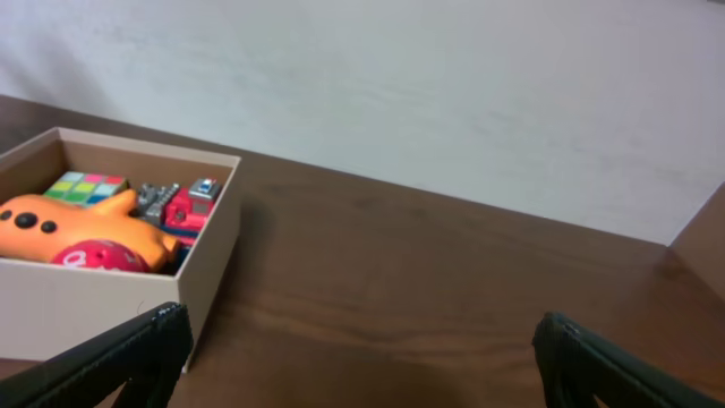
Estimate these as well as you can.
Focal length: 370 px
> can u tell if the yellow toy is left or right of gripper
Left
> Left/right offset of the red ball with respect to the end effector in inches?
Left 7.2 in
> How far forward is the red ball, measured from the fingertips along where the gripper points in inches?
5.6 in
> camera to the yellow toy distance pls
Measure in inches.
11.2 in
